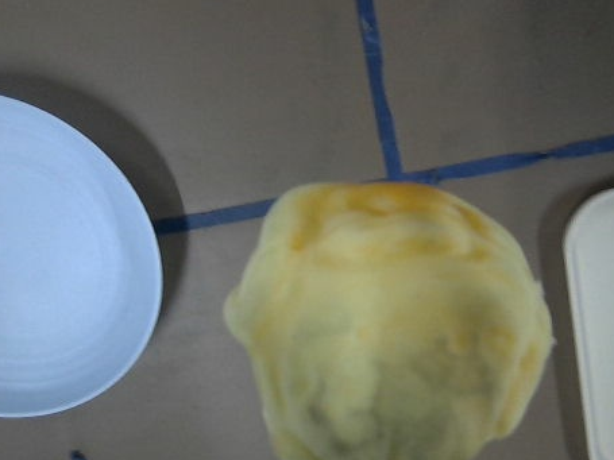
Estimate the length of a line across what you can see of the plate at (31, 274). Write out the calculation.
Actual size ≈ 19.2 cm
Opposite edges: (30, 105), (30, 414)
Apparent size = 414 − 105 = 309 px
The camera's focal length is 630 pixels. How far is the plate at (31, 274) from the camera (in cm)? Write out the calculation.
Distance = focal length × actual size / apparent size = 630 × 19.2 / 309 = 39.1 cm
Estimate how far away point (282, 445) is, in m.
0.14
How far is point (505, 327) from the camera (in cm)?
15.1
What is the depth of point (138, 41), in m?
0.36
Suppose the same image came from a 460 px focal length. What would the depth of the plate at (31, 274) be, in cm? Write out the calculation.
Distance = focal length × actual size / apparent size = 460 × 19.2 / 309 = 28.6 cm
